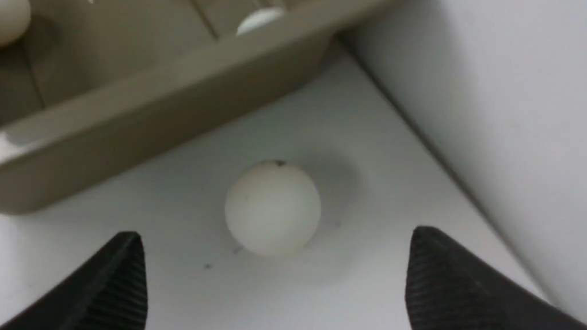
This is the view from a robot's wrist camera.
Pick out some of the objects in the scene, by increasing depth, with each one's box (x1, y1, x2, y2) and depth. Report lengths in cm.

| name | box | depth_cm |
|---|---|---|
| white ball | [225, 161, 321, 257] | 20.5 |
| white ball | [237, 7, 287, 36] | 25.3 |

